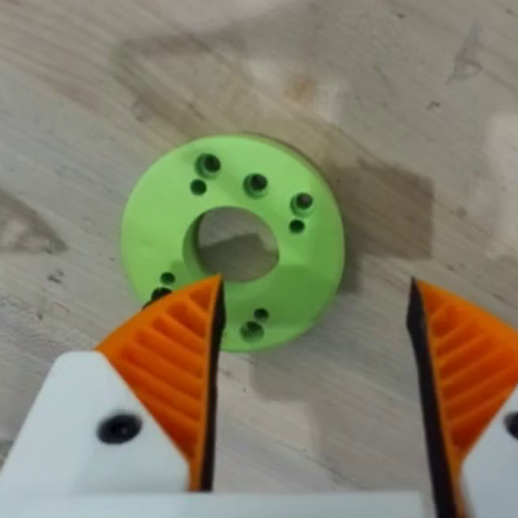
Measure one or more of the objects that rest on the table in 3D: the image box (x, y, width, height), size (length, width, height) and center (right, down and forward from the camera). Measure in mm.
- green round disc: [121, 135, 224, 216], [86, 80, 19], [-7, -10, 236] mm

